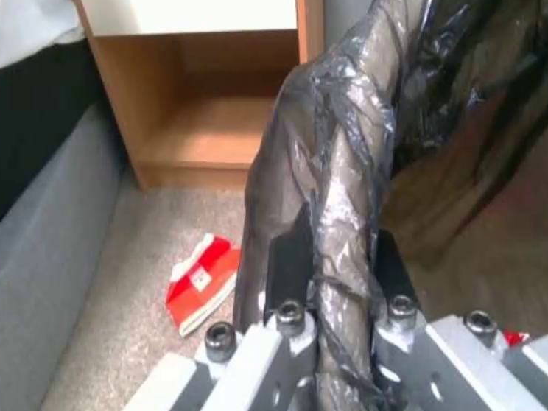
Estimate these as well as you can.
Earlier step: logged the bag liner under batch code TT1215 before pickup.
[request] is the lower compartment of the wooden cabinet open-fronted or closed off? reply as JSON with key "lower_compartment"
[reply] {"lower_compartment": "open-fronted"}
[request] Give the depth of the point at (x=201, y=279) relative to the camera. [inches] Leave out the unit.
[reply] 25.6
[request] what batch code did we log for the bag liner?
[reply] The bag liner was logged under batch code TT1215.
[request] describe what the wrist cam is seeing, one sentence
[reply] The gripper is holding a bunched-up dark translucent plastic bag above a carpeted floor, with a red and white item on the floor and a wooden cabinet behind.
